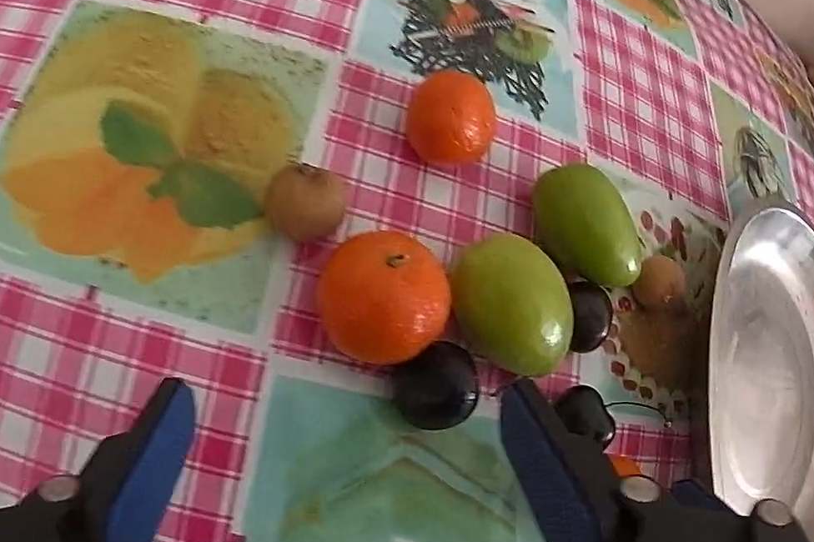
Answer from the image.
(1) Going by the photo, to move the orange located at <385, 296> to where the green mango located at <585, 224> is, would you go right or left?
[A] left
[B] right
Solution: B
(2) Can you tell me if the orange located at <385, 296> is too wide for a gripper that opens to 2 cm?
[A] Yes
[B] No
Solution: A
